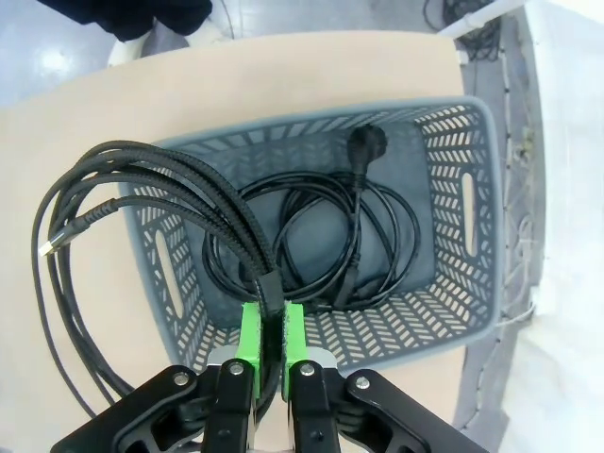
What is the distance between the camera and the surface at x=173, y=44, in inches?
42.3

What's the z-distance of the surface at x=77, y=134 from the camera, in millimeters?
326

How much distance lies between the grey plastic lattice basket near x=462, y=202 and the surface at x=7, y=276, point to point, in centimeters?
57.9

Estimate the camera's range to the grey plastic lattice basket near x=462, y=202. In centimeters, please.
31.9

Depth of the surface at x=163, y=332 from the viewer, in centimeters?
26.2

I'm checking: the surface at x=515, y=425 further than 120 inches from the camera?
nope

